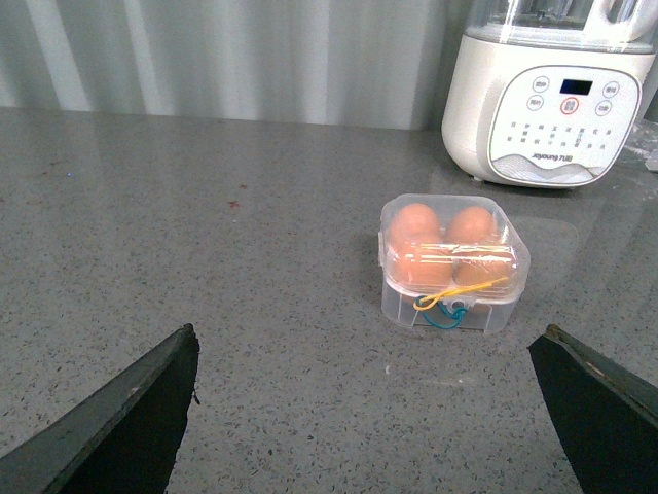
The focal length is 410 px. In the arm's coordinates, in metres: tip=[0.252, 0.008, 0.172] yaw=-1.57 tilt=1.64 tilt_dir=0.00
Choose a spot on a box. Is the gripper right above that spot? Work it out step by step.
Box: at (452, 266)
Going straight down, the gripper lands: below the picture
Error right in the picture ≈ 0.078 m
Error up in the picture ≈ 0.161 m
Picture right, in the arm's axes = (cos(yaw), sin(yaw)) = (cos(-1.57), sin(-1.57)) = (0.001, -1.000)
Picture up, in the arm's axes = (-sin(yaw), cos(yaw)) = (1.000, 0.001)
Move = error right · picture right + error up · picture up = 0.078 · (0.001, -1.000) + 0.161 · (1.000, 0.001) = (0.161, -0.078) m
New position = tip + move = (0.252, 0.008) + (0.161, -0.078) = (0.413, -0.070) m
Distance to move = √(0.161² + (-0.078)²) = 0.179 m
Lined up (within 0.02 m)? 0.179 ≥ 0.02, so no
